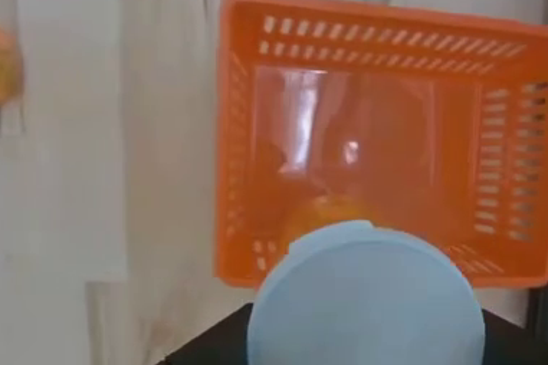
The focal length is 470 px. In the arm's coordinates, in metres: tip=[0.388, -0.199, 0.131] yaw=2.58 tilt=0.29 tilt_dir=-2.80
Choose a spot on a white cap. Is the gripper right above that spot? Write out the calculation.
White cap: pixel (366, 335)
Going straight down, the gripper lands at: (359, 320)
Error right in the picture ≈ -0.002 m
Error up in the picture ≈ -0.001 m
Picture right, in the arm's axes = (cos(yaw), sin(yaw)) = (cos(2.58), sin(2.58)) = (-0.846, 0.533)
Picture up, in the arm's axes = (-sin(yaw), cos(yaw)) = (-0.533, -0.846)
Move = error right · picture right + error up · picture up = -0.002 · (-0.846, 0.533) + (-0.001) · (-0.533, -0.846) = (0.002, 0.000) m
Target = tip + move = (0.388, -0.199) + (0.002, 0.000) = (0.390, -0.199) m
Distance to move = √(0.002² + 0.000²) = 0.002 m
Lined up (within 0.02 m)? 0.002 < 0.02, so yes
